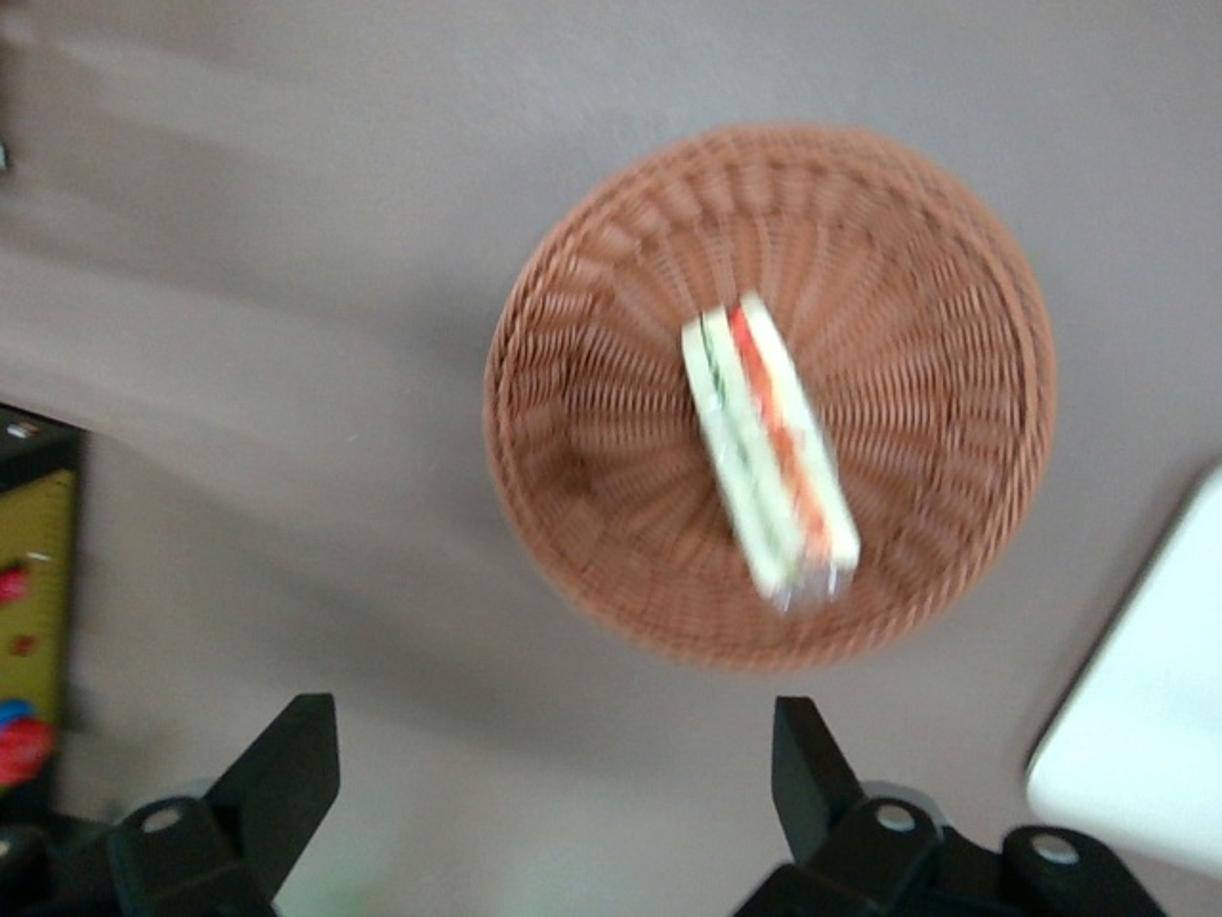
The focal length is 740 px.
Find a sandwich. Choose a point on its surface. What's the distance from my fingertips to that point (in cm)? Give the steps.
Where the fingertips would meet: pixel (561, 705), depth ≈ 16.3 cm
Sandwich: pixel (770, 449), depth ≈ 35.2 cm
Forward = object depth - fingertip depth = 35.2 - 16.3 = 18.9 cm
Right of the fingertips ≈ 8.5 cm
Down from the fingertips ≈ -6.1 cm
Straight-line distance = √(forward² + right² + down²) = √(18.9² + 8.5² + (-6.1)²) = 21.6 cm
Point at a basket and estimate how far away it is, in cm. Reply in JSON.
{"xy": [554, 478], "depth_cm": 43.4}
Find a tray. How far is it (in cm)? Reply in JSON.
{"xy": [1148, 746], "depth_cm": 48.8}
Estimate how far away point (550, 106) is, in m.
0.40
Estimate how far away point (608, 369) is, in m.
0.43
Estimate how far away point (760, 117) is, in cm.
38.9
